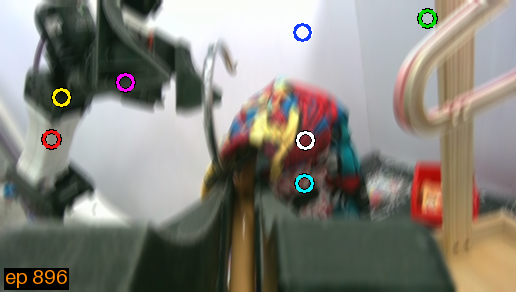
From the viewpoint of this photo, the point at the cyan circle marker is 0.145 m away.
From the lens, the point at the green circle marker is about 0.672 m away.
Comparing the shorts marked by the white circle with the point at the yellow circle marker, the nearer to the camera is the shorts marked by the white circle.
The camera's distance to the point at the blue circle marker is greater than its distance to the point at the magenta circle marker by 0.549 m.
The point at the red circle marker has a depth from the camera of 0.427 m.
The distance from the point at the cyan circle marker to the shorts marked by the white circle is 0.026 m.
